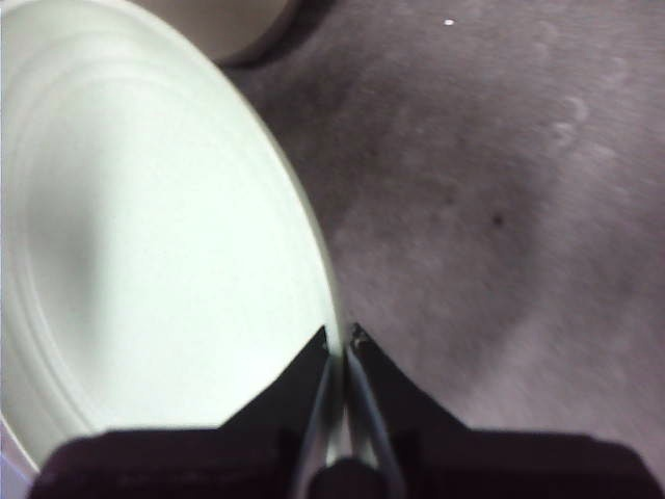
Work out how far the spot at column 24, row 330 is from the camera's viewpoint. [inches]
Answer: 8.1 inches.
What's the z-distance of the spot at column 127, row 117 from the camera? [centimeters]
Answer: 16.0 centimeters.
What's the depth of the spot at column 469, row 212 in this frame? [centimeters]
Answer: 21.3 centimeters.
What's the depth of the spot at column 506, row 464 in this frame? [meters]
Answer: 0.054 meters.
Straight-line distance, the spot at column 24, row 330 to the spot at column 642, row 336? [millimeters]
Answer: 257 millimeters.
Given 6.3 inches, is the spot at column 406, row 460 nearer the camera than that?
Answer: Yes.
